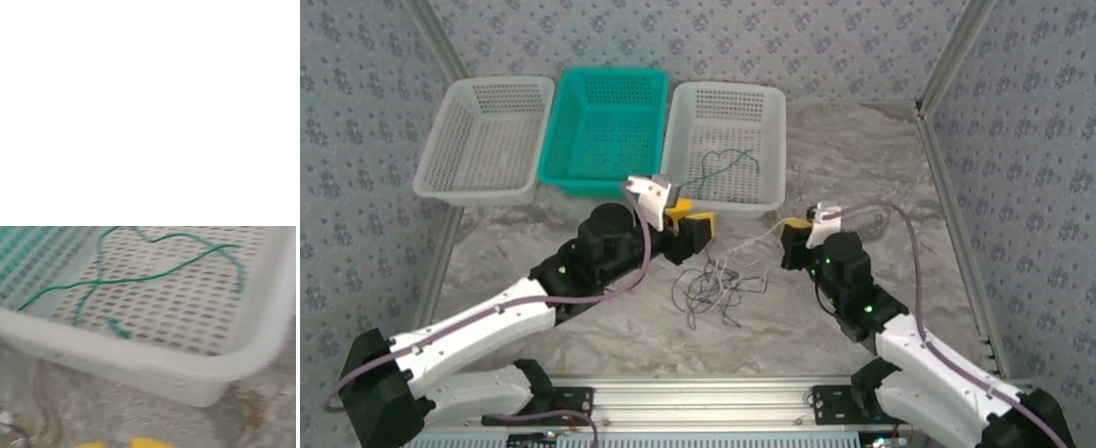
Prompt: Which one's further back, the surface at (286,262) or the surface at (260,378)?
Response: surface at (260,378)

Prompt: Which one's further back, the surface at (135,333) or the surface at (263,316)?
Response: surface at (135,333)

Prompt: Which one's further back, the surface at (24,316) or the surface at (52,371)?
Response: surface at (52,371)

